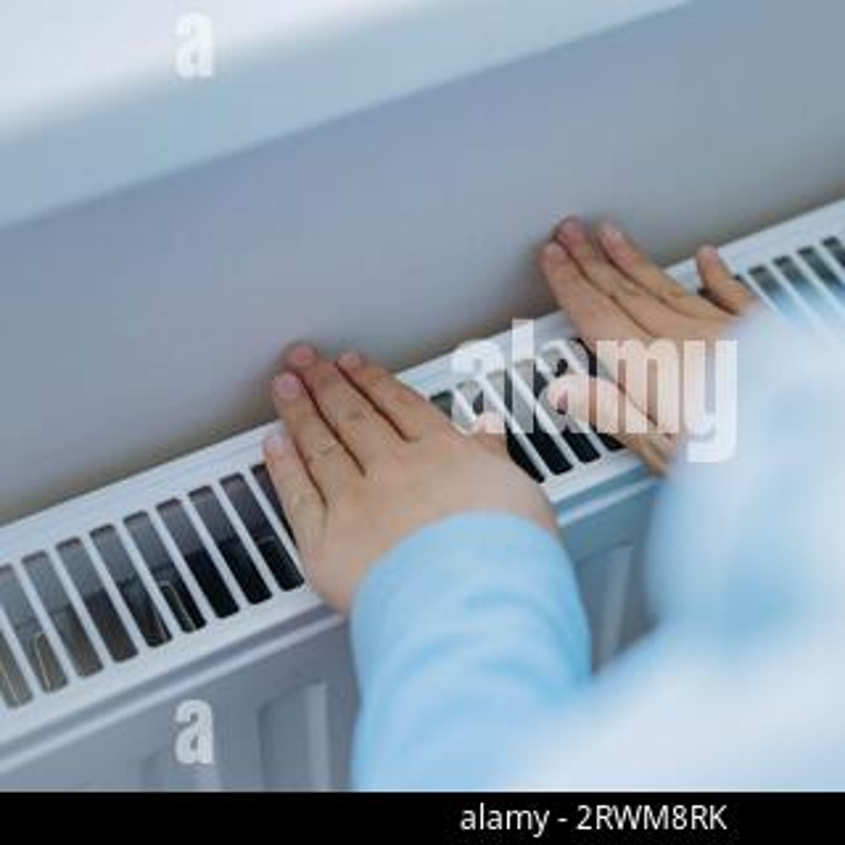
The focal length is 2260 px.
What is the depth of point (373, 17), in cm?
120.8
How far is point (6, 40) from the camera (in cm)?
119.0
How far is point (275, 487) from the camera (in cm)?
132.8
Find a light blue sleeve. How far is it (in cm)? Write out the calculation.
Location: (463, 650)
Edges: (394, 788), (529, 524)
Apparent span = √((529 − 394)² + (788 − 524)²) = 297 px
Actual span ≈ 15.0 cm
Depth = focal length × actual span / apparent span = 2260 × 15.0 / 297 = 114.1 cm
